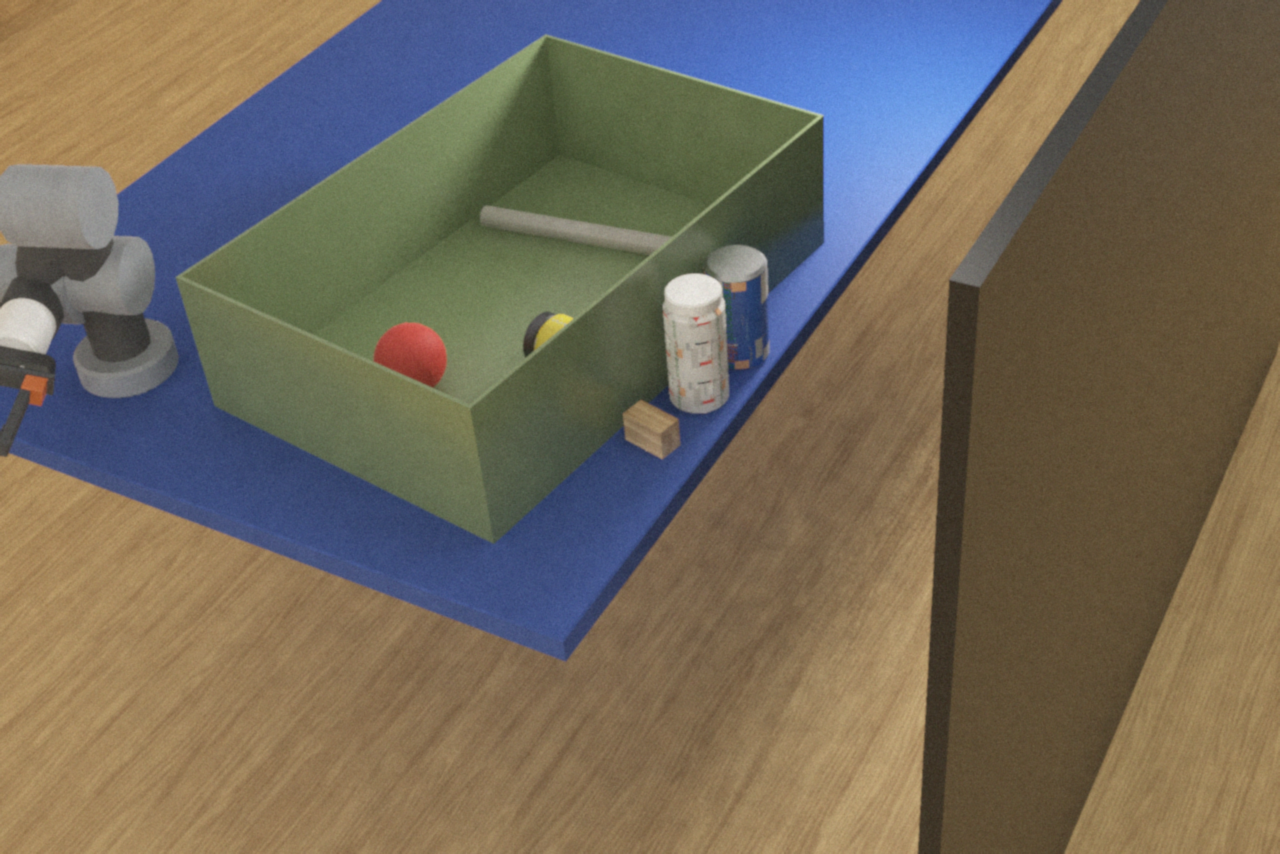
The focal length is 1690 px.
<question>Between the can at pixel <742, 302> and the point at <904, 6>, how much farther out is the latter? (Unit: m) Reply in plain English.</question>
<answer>The front-to-back separation from the can at pixel <742, 302> back to the point at <904, 6> is 0.68 m.</answer>
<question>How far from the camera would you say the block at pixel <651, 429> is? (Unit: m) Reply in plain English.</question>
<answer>The estimated depth of the block at pixel <651, 429> from the camera is 1.69 m.</answer>
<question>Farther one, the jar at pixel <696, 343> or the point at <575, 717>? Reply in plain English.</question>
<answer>Looking at the jar at pixel <696, 343> and the point at <575, 717>, the one further back is the point at <575, 717>.</answer>
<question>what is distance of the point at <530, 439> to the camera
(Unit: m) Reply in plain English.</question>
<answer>Relative to the camera, the point at <530, 439> sits at a depth of 1.62 m.</answer>
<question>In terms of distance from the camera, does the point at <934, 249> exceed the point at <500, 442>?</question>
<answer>Yes.</answer>
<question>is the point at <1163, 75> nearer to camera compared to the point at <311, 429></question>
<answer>Yes.</answer>
